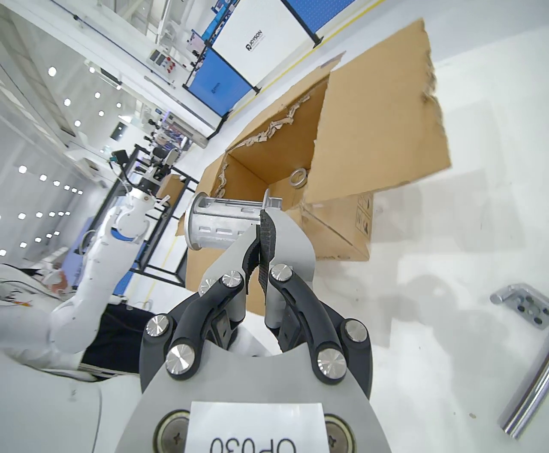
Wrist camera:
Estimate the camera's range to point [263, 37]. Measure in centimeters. 282 cm
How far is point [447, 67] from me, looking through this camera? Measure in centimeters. 101 cm
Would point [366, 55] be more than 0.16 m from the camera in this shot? Yes
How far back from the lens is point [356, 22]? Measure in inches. 80 in
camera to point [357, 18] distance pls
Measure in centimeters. 204 cm
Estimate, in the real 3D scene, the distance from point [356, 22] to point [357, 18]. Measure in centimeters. 6 cm
